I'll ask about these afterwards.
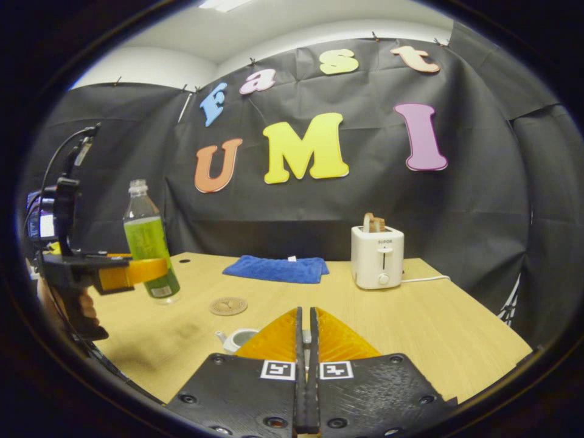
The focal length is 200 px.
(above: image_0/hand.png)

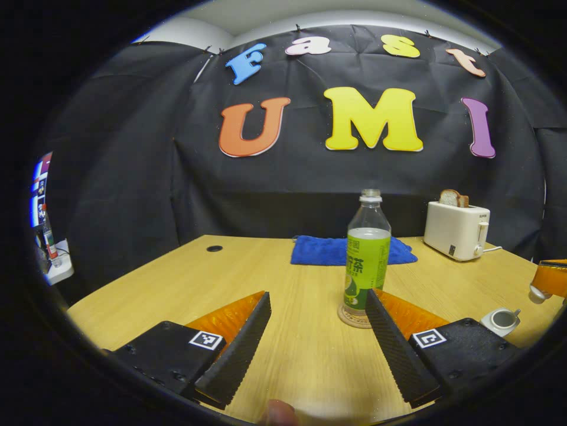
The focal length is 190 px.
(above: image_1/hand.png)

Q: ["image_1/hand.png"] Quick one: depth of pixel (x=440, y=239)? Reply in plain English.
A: Roughly 376 mm.
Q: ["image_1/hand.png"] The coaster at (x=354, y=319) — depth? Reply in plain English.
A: Depth: 211 mm.
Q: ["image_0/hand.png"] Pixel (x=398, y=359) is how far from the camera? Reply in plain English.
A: It's 57 mm away.
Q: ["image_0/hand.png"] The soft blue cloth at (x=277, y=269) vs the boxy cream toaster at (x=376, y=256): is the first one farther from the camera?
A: Yes
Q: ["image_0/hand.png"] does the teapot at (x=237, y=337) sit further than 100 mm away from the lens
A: Yes
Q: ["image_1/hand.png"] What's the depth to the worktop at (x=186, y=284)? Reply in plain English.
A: 334 mm, roughly.
